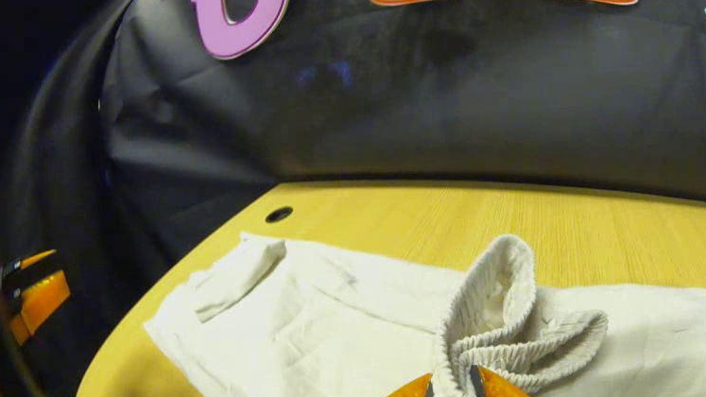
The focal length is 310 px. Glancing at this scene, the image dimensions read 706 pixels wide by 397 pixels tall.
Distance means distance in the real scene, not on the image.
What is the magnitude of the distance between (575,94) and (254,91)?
0.45 meters

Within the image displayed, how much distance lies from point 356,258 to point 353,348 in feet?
0.37

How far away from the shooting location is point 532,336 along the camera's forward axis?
0.13 metres

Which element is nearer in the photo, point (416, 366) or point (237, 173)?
point (416, 366)

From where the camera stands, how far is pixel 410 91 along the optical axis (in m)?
0.40

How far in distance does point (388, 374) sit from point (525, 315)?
0.10 metres

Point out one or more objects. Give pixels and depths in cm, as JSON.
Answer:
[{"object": "cream cotton trousers", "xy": [314, 340], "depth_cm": 21.4}]

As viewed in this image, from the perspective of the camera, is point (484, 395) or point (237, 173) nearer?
point (484, 395)

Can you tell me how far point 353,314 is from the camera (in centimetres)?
22.9

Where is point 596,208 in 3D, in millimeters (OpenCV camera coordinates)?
(297, 2, 288)

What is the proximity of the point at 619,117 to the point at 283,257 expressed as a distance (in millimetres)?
458

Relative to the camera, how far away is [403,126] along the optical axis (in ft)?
1.43

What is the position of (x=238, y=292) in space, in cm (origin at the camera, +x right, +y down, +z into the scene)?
(-13.0, 10.5, 30.0)

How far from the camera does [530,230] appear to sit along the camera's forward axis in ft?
0.94

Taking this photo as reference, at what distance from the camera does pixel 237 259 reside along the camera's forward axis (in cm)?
36.1

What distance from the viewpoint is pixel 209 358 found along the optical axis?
22.4cm

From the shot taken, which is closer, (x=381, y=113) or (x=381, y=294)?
(x=381, y=294)

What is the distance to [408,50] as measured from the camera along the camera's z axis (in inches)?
14.31
